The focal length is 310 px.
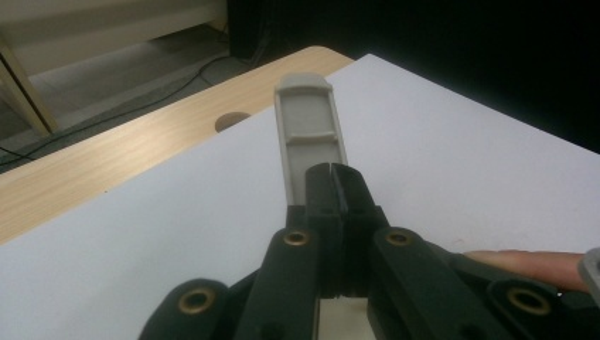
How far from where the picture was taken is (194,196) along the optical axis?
0.257 metres

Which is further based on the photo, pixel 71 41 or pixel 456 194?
pixel 71 41

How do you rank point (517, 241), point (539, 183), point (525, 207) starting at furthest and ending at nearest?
point (539, 183), point (525, 207), point (517, 241)

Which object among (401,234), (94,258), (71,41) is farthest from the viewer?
(71,41)

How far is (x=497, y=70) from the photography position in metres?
0.577

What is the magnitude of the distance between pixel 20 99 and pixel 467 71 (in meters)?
1.451

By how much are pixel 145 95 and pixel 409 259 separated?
64.27 inches

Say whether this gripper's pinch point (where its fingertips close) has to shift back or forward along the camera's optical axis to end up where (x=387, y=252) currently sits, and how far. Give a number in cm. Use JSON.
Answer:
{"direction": "back", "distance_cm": 4.5}

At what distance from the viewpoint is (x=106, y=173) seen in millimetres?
294

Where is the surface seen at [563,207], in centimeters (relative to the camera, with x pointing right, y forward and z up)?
(24.7, 28.6, -3.5)

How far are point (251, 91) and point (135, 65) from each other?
59.99 inches

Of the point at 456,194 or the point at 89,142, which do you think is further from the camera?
the point at 89,142

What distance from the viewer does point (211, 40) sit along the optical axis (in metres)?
1.890

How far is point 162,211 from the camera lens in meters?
0.244

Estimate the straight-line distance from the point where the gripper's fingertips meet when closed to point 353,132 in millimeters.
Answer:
231

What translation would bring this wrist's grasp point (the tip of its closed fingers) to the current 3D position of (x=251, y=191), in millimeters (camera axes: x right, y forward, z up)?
(-52, 152, -11)

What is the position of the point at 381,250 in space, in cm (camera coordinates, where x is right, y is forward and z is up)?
(1.8, 6.9, -1.8)

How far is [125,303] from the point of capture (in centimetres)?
19.5

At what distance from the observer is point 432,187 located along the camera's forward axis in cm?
28.8

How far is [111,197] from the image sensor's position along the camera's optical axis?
248 mm

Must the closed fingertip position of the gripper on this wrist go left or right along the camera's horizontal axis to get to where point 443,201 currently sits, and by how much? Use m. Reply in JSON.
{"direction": "right", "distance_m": 0.120}

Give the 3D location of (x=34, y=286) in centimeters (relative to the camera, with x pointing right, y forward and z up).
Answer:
(-17.1, 19.7, -7.5)

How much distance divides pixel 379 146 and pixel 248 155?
0.446ft

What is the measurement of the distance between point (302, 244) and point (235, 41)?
1737mm

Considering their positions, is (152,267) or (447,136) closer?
(152,267)

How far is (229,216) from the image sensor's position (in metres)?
0.247

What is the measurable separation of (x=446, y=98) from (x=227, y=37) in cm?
179.9
